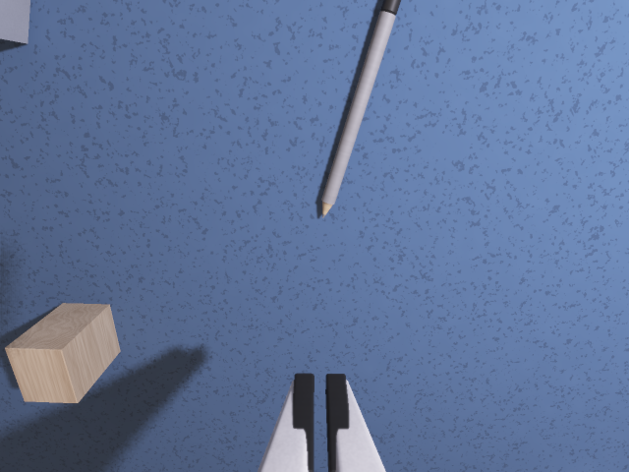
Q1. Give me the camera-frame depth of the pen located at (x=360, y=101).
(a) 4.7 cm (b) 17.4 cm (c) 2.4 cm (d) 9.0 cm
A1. b

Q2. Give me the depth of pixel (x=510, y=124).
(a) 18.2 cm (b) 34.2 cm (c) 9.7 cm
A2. a

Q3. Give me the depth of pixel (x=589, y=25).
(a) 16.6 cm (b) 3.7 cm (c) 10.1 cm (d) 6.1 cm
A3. a

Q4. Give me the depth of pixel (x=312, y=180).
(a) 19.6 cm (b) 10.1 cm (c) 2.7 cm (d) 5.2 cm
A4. a

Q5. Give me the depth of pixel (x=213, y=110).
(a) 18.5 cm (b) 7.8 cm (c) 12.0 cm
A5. a

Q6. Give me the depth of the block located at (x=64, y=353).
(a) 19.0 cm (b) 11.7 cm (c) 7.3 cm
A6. a

